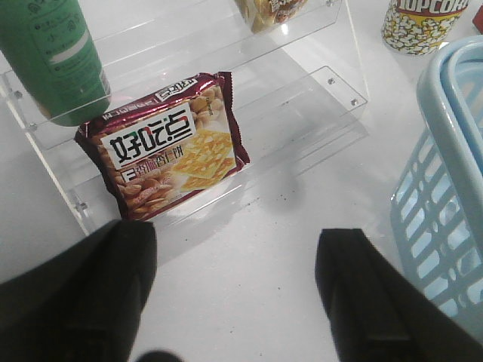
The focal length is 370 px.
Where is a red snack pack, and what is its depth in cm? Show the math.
Pixel: (163, 147)
Edge pixels: (102, 177), (233, 115)
Span in pixels = √((233 - 102)² + (177 - 115)²) = 145 px
Real span ≈ 13.6 cm
Distance from the camera = focal length · real span / span in pixels = 370 · 13.6 / 145 = 34.7 cm
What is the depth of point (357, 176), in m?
0.43
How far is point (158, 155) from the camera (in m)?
0.34
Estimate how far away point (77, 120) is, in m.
0.32
